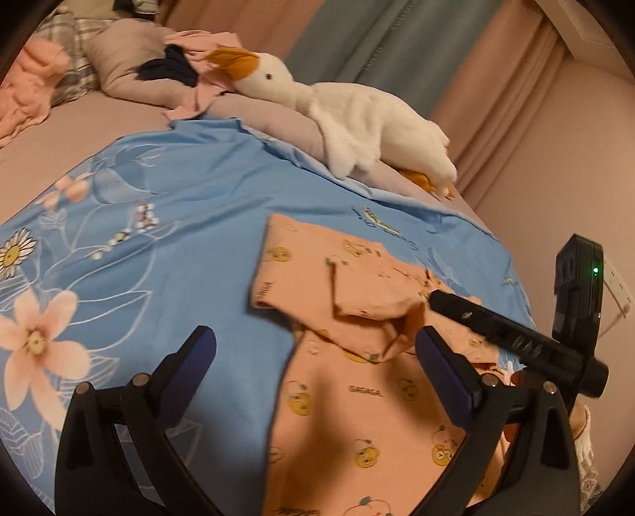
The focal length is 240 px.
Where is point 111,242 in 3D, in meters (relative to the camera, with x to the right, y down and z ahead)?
(-0.177, -0.015, 0.153)

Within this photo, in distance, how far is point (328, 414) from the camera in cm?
14.7

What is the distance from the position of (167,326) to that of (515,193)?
1.80 meters

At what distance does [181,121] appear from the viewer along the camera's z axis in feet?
1.16

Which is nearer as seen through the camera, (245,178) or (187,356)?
(187,356)

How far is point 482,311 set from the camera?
13.3cm

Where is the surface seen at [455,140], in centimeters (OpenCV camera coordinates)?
(82.4, -71.9, 117.6)

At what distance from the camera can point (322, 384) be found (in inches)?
6.39

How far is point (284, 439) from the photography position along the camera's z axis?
0.12 meters

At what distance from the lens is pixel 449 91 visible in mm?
989

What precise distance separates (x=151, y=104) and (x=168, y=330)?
572 millimetres

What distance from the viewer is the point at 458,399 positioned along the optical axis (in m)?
0.07

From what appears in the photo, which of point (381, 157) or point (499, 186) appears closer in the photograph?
point (381, 157)

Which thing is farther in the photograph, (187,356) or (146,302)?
(146,302)

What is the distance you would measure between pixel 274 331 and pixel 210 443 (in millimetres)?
102

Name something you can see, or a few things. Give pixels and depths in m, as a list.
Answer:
- blue flowered bedspread (166, 254): 0.179 m
- white toy goose (357, 115): 0.505 m
- orange shirt (357, 397): 0.168 m

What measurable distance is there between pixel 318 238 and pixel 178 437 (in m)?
0.24

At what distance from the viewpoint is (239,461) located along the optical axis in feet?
0.33
